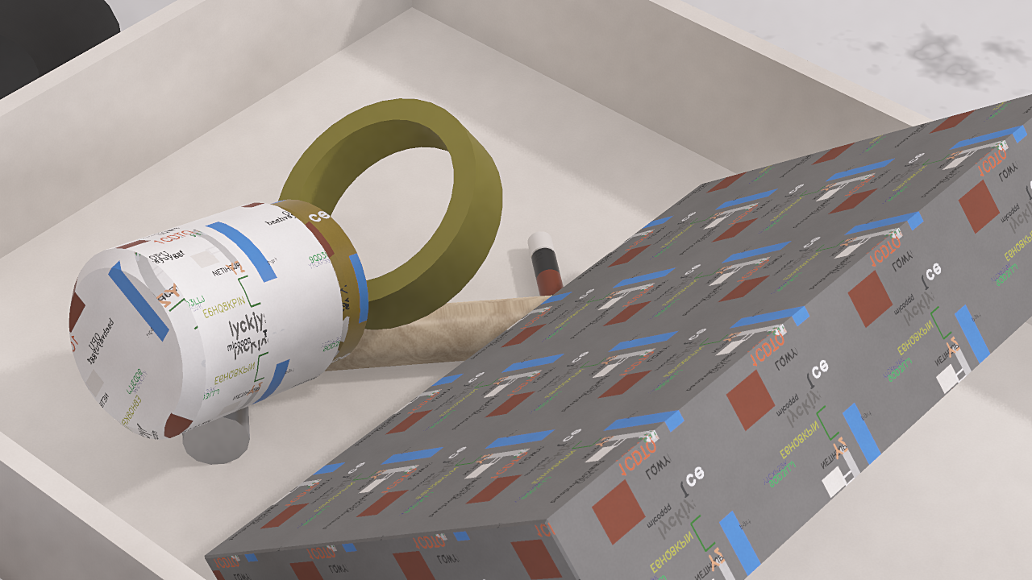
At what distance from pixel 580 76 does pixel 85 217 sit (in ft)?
0.813

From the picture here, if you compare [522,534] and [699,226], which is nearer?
[522,534]

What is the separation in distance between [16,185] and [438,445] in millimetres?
304

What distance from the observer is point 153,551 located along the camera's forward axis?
2.739 feet

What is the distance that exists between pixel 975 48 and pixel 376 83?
30.2 cm

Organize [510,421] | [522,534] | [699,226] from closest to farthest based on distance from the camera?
[522,534] < [510,421] < [699,226]

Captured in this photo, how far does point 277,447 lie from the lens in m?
0.977

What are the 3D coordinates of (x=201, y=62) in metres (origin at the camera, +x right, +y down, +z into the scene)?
(-0.147, -0.106, 1.114)

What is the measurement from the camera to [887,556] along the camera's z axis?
93.2 centimetres

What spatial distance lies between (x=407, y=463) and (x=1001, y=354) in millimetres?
307

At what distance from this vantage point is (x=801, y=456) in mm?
761

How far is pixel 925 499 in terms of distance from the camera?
95.6 centimetres

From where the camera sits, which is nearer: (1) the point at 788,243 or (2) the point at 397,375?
(1) the point at 788,243

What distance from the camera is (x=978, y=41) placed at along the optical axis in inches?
47.41

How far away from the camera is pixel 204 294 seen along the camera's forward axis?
34.88 inches

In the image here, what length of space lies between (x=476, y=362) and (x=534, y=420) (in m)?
0.127

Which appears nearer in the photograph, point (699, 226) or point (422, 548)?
point (422, 548)

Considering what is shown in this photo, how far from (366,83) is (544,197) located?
0.125 meters

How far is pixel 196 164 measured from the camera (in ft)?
3.674

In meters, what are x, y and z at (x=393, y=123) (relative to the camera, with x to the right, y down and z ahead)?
(-0.051, -0.070, 1.003)

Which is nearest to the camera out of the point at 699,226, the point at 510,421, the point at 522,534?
the point at 522,534

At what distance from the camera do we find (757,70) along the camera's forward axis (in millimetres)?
1072

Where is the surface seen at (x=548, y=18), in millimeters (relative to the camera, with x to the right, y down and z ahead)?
(16, -131, 1152)
